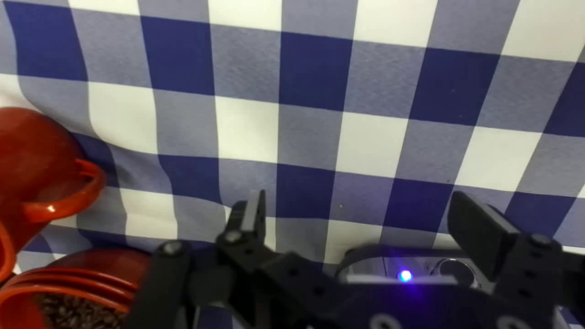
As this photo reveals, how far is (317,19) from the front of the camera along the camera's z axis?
0.588 ft

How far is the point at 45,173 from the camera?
20.5 cm

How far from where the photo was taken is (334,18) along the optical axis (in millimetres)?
178

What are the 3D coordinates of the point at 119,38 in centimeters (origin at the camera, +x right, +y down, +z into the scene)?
(-10.1, -7.4, 19.5)

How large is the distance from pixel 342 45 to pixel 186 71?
3.66 inches

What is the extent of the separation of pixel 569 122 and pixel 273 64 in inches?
6.80

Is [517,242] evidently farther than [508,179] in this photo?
No

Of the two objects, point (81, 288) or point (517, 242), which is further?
point (81, 288)

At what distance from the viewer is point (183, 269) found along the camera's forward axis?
0.098 meters

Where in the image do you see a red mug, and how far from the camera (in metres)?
[37,153], 0.204 metres

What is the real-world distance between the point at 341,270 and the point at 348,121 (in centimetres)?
11.8

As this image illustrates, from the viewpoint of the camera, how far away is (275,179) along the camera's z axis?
23.2 centimetres

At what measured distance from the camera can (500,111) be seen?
0.193 m

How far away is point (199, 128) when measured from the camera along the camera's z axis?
219 millimetres

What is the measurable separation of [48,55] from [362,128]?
197 mm

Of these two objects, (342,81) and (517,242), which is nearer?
(517,242)

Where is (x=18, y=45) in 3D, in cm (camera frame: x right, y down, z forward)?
(-16.6, -7.3, 20.3)

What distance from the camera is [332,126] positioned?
0.683ft
